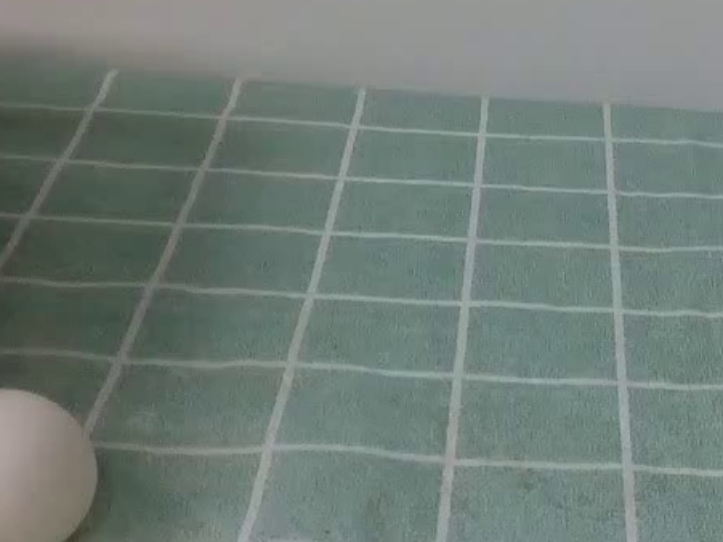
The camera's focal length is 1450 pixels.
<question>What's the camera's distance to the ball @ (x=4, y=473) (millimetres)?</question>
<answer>Looks like 341 millimetres.</answer>
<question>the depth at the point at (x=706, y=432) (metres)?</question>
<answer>Estimated at 0.397 metres.</answer>
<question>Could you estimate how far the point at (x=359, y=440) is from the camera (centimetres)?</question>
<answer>Its depth is about 39.5 centimetres.</answer>
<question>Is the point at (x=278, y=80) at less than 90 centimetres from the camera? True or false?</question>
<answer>true</answer>
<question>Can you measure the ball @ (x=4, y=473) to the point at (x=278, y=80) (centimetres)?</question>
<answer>Around 28.7 centimetres.</answer>
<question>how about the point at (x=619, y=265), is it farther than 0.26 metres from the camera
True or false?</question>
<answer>true</answer>
